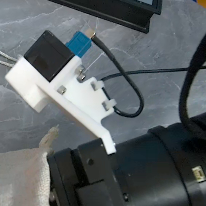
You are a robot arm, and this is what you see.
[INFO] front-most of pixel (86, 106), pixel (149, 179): pixel (149, 179)
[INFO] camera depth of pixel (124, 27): 45.4cm
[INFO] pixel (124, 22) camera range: 45.2cm
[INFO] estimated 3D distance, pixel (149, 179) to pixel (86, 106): 6.1cm
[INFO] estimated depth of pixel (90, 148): 12.5cm
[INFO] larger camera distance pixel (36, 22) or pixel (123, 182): pixel (36, 22)
